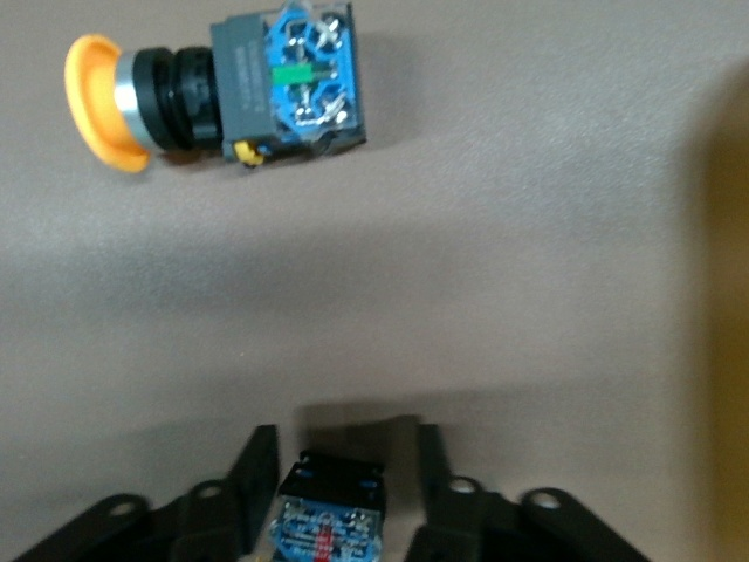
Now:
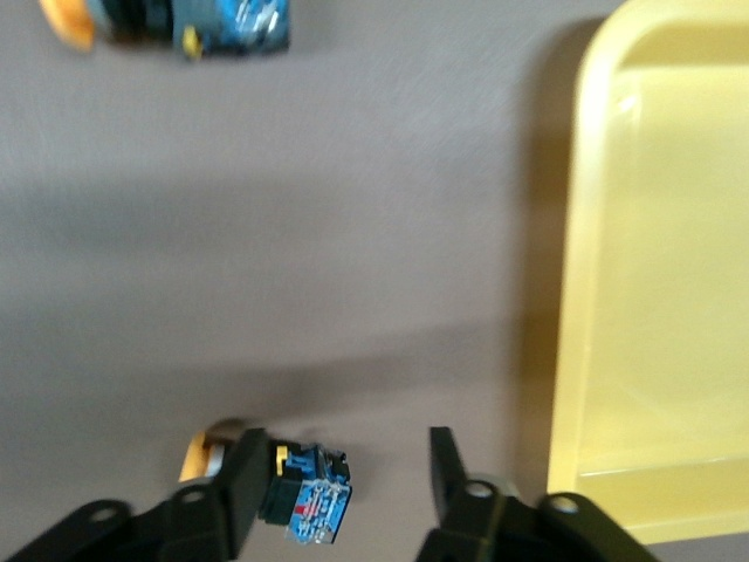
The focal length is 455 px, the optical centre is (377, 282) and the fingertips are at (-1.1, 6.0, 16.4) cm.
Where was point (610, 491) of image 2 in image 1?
out of view
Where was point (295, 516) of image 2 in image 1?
out of view
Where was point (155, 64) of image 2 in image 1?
[215, 175]
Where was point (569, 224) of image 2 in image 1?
out of view
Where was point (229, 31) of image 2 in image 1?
[290, 132]
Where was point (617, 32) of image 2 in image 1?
out of view
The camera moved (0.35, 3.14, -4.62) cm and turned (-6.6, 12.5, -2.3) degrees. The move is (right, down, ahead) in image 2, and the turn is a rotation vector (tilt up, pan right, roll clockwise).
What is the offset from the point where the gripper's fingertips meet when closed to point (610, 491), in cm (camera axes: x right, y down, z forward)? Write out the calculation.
Match in image 1: out of view, so can't triangulate
Estimated depth ≈ 25.2 cm
Right of the camera ≈ 13.1 cm
Down from the camera ≈ 11.7 cm
From the fingertips = (right, down, depth) − fingertips = (13.1, 11.7, 25.2) − (-1.1, 6.0, 16.4) = (14.2, 5.7, 8.8) cm
Between the fingers? no
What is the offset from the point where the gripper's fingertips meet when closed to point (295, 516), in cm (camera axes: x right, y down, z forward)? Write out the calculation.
Match in image 1: out of view, so can't triangulate
Estimated depth ≈ 21.4 cm
Right of the camera = (x − centre x) × depth ÷ focal length = (295 − 377) × 21.4 ÷ 455 = -3.9 cm
Down from the camera = (y − centre y) × depth ÷ focal length = (516 − 282) × 21.4 ÷ 455 = 11.0 cm
From the fingertips = (right, down, depth) − fingertips = (-3.9, 11.0, 21.4) − (-1.1, 6.0, 16.4) = (-2.8, 5.0, 5.0) cm
Between the fingers? no
